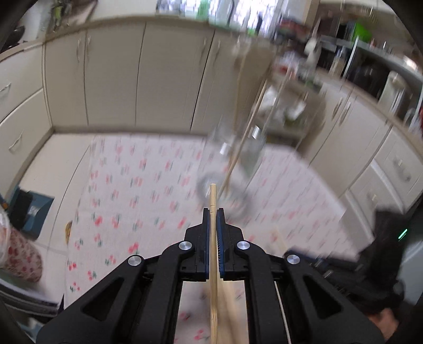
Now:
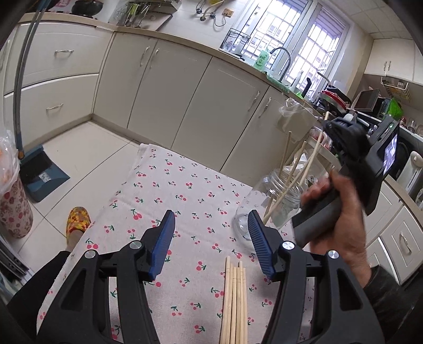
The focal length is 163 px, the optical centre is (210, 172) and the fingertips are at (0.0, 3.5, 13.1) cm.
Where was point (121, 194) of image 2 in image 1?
[81, 204]
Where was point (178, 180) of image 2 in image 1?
[131, 163]
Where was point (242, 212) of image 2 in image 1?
[206, 172]
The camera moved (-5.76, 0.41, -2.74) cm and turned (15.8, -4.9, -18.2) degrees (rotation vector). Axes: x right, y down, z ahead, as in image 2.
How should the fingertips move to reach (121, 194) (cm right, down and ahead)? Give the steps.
Match in image 1: (81, 204)
Lens distortion: too large to triangulate
Estimated depth ≈ 21.1 cm
Right of the camera ≈ -12.9 cm
Down from the camera ≈ 3.3 cm
Offset = (right, down, depth) - fingertips = (-12.9, 3.3, 21.1) - (0.0, 3.5, 13.1) = (-12.9, -0.2, 8.0) cm
Between the fingers? no
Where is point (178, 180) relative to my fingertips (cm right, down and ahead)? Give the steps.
Match in image 1: (131, 163)
Lens distortion: too large to triangulate
Estimated depth ≈ 30.2 cm
Right of the camera ≈ -5.9 cm
Down from the camera ≈ 1.7 cm
Offset = (right, down, depth) - fingertips = (-5.9, 1.7, 30.2) - (0.0, 3.5, 13.1) = (-5.9, -1.8, 17.1) cm
Between the fingers? no
